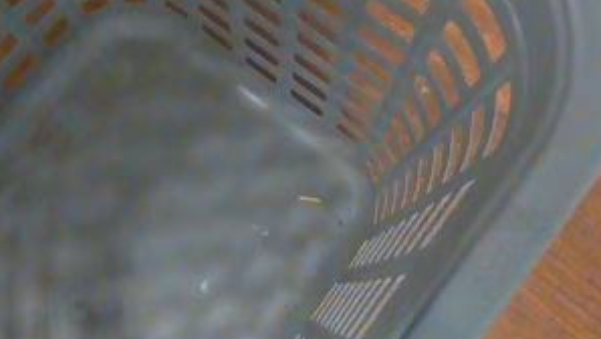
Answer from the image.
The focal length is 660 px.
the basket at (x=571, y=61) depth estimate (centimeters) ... 16.5
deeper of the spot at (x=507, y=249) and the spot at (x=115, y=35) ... spot at (x=115, y=35)
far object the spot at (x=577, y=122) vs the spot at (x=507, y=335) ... spot at (x=507, y=335)
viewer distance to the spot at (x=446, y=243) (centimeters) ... 16.5
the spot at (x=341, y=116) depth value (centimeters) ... 39.8
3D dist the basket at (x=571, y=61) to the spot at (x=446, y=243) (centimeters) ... 5.7
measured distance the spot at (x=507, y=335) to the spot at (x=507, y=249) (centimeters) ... 29.9
